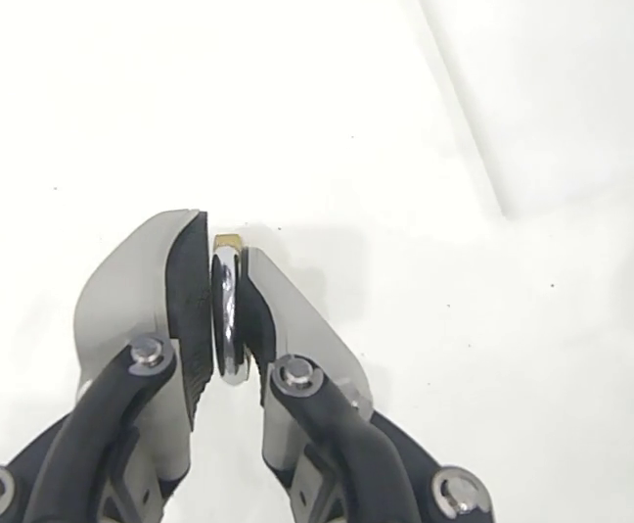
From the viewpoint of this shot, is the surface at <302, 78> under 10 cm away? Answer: nope
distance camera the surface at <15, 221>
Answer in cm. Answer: approximately 15.5 cm
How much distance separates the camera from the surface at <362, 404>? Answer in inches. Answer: approximately 3.5 in
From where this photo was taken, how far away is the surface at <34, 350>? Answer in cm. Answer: approximately 15.9 cm
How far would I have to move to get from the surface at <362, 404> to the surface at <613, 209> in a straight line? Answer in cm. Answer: approximately 14.5 cm
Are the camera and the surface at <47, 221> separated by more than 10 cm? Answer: yep
